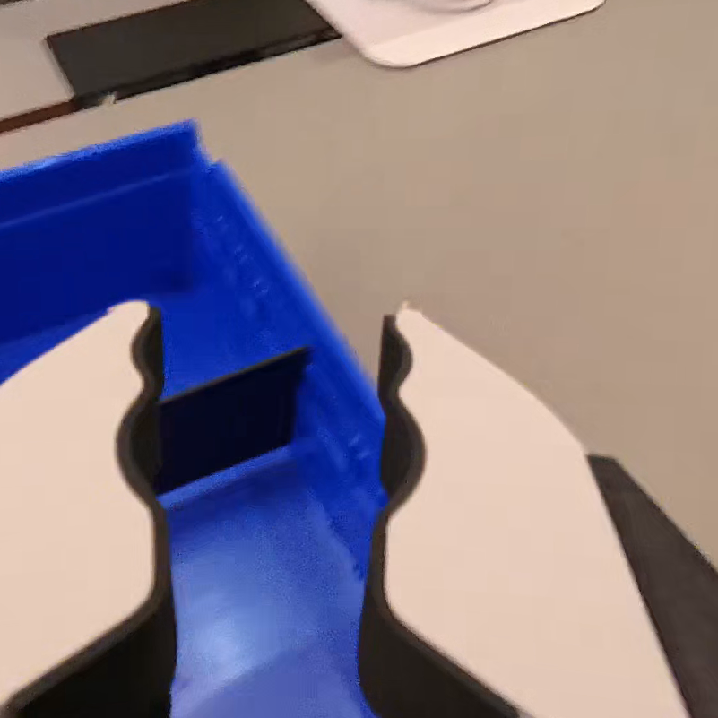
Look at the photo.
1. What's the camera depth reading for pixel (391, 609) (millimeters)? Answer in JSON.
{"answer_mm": 72}
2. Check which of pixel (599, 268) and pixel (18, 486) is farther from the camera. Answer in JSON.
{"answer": "pixel (599, 268)"}
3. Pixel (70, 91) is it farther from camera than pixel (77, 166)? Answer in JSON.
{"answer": true}
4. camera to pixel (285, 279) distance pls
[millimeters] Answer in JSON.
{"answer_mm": 297}
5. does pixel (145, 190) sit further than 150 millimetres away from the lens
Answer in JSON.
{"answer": true}
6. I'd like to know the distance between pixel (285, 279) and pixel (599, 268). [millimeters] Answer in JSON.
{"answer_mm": 239}
